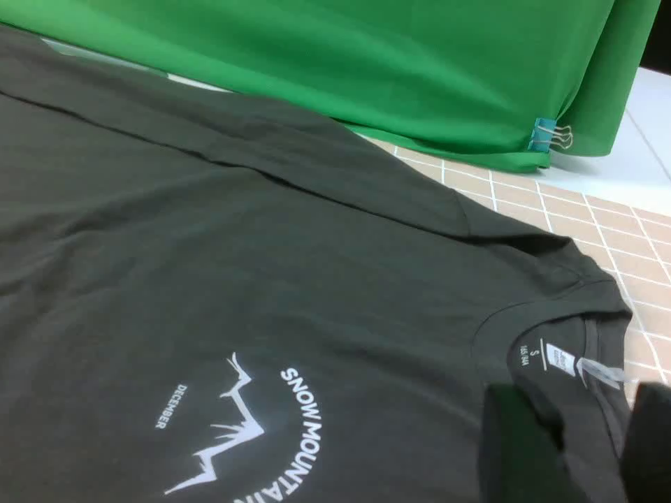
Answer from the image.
How far from the camera would you say pixel <281, 397> is? A rough figure will do.
302 millimetres
Camera distance of pixel <291, 331>? A rough figure will do.
340 millimetres
which of pixel <549, 73> and pixel <397, 244> does the camera see from farther away
pixel <549, 73>
Say which is nearer to the lens: pixel <119, 290> or pixel <298, 190>.
pixel <119, 290>
